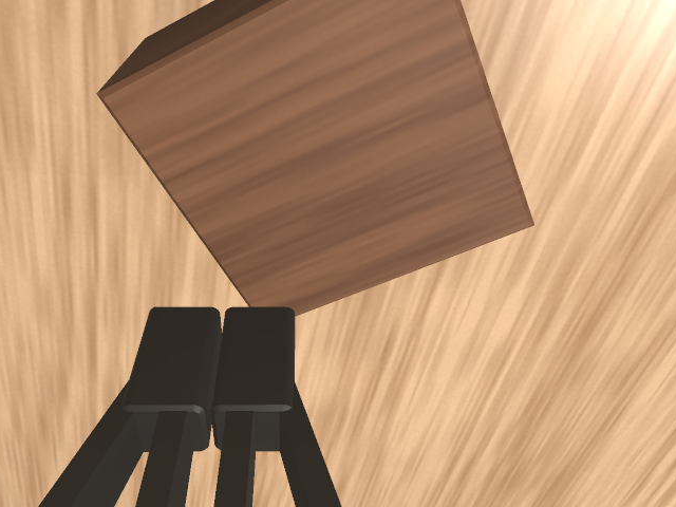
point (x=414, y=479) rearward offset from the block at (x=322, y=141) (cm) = 9.1
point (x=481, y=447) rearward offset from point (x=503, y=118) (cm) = 5.4
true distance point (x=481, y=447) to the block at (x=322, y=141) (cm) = 11.5
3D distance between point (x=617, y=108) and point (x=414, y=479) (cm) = 11.3
